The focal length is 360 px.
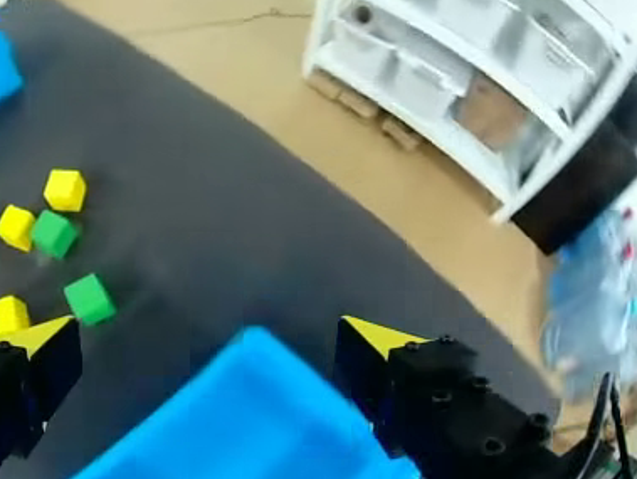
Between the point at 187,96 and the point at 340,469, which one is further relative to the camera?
the point at 187,96

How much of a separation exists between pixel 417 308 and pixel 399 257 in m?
0.055

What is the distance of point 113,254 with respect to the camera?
0.918 feet

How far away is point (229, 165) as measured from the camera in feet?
1.162

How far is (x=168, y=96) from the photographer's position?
37.8cm

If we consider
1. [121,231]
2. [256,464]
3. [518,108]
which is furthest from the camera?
[518,108]

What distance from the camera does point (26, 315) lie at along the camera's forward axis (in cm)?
22.2

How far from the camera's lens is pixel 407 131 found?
147.7cm

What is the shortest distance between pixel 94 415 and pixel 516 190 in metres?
1.565

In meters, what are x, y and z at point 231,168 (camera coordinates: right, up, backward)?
(-0.089, 0.073, -0.353)

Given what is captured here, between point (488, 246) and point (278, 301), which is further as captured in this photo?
point (488, 246)

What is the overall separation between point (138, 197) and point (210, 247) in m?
0.090

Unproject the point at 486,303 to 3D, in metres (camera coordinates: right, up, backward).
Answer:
(0.673, -0.258, -1.276)

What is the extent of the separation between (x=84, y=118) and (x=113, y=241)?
17.6cm

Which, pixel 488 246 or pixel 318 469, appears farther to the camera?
pixel 488 246

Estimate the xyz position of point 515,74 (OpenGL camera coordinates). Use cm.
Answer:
(72.8, 52.2, -101.0)

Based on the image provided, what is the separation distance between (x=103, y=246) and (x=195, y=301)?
3.99 inches

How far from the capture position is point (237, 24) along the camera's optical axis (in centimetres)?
167.8

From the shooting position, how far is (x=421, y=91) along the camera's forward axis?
129.6 centimetres

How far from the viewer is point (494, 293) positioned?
1.306m

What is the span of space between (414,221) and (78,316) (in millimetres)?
1262

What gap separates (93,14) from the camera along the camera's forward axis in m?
1.496

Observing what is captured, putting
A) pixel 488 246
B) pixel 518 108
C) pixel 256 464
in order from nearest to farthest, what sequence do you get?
pixel 256 464 < pixel 518 108 < pixel 488 246
